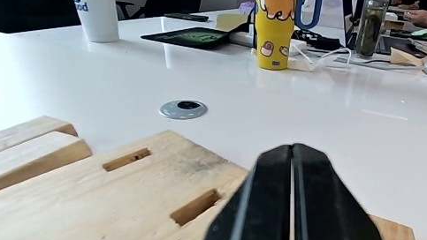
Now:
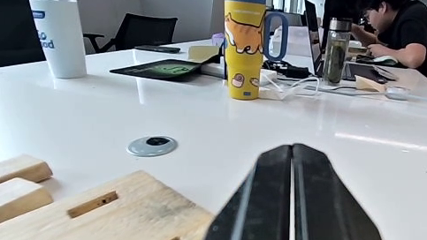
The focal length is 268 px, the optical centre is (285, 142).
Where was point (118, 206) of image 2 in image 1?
[151, 161]
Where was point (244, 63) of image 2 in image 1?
[274, 31]
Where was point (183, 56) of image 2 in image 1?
[211, 24]
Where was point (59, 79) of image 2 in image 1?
[93, 43]
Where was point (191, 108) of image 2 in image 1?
[220, 75]
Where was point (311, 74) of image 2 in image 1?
[342, 46]
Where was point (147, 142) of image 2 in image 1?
[178, 105]
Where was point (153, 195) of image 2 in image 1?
[185, 152]
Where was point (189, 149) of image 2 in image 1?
[218, 115]
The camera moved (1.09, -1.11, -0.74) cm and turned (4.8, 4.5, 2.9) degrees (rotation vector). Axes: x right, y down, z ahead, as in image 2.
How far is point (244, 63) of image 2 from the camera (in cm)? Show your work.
Same point in image 1: (274, 31)
Lens distortion: small
With the camera's turn undone = (274, 31) rotated by (-4.8, -4.5, -2.9) degrees = (249, 57)
Disparity in y = 57 - 63 = -6 px, too small to triangulate
Depth ≈ 55.6 cm
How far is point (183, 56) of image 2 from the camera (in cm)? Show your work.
Same point in image 1: (211, 24)
Lens distortion: small
With the camera's turn undone = (211, 24) rotated by (-4.8, -4.5, -2.9) degrees = (185, 52)
Disparity in y = 52 - 56 = -4 px, too small to triangulate
Depth ≈ 103.7 cm
